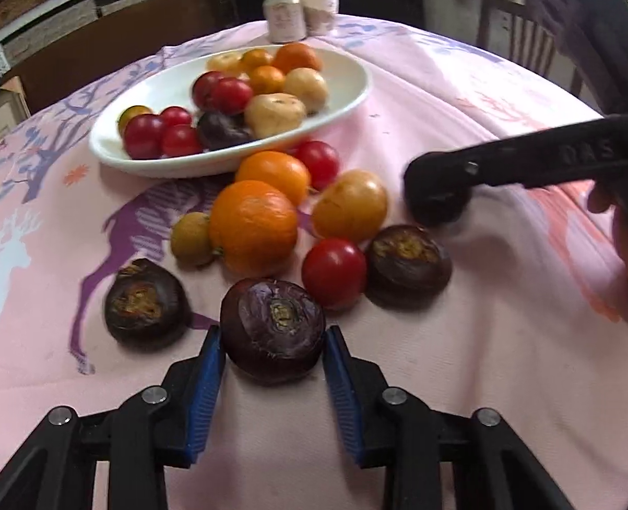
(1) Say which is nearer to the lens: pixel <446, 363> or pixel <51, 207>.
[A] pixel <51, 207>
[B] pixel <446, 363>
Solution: [B] pixel <446, 363>
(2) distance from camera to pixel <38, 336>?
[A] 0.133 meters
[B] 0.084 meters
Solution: [A] 0.133 meters
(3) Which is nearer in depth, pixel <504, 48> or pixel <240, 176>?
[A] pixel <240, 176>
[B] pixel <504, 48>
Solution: [A] pixel <240, 176>
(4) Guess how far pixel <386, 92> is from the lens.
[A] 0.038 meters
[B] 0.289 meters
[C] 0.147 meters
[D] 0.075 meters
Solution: [B] 0.289 meters
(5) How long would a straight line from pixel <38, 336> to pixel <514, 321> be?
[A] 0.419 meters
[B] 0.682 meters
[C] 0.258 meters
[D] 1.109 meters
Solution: [C] 0.258 meters
